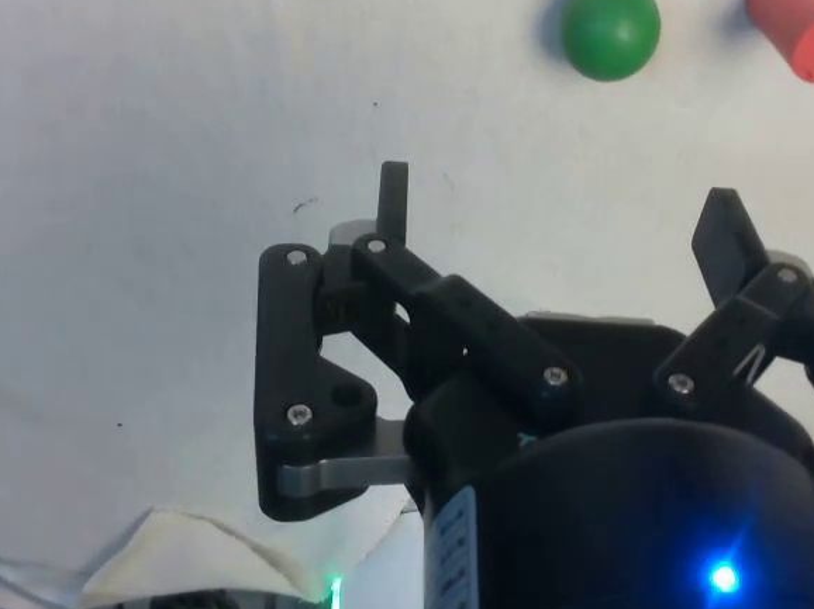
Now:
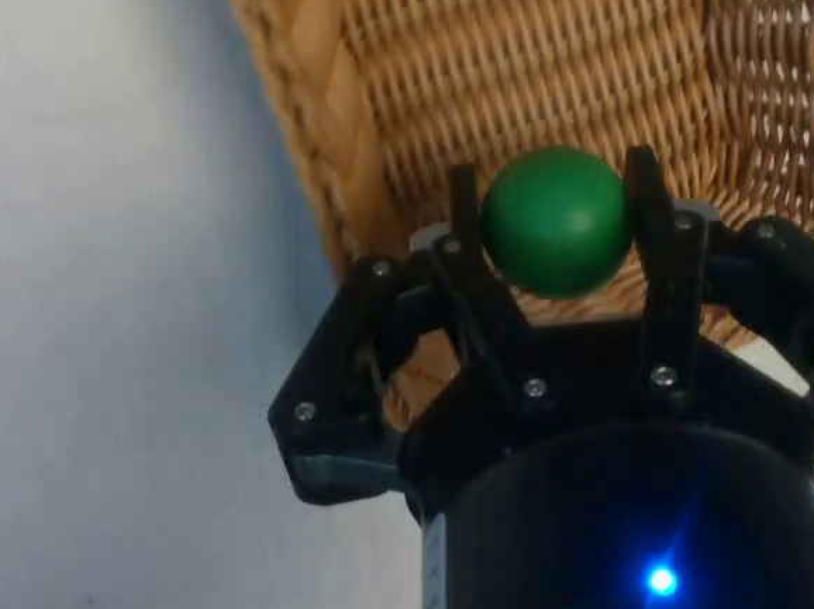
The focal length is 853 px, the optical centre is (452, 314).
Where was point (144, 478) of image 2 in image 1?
out of view
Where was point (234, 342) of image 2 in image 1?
out of view
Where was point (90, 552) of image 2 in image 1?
out of view
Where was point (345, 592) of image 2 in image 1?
out of view
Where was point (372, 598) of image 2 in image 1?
out of view
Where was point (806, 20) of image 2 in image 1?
out of view
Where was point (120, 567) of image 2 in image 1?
out of view
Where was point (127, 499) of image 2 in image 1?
out of view
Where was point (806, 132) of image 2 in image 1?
out of view
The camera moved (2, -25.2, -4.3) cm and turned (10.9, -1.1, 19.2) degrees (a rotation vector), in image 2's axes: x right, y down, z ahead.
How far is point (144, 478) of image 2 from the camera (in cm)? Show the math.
In image 1: out of view, so can't triangulate
Depth by eye ≈ 36.5 cm
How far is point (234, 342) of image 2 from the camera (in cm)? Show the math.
In image 1: out of view, so can't triangulate
Depth by eye ≈ 34.5 cm
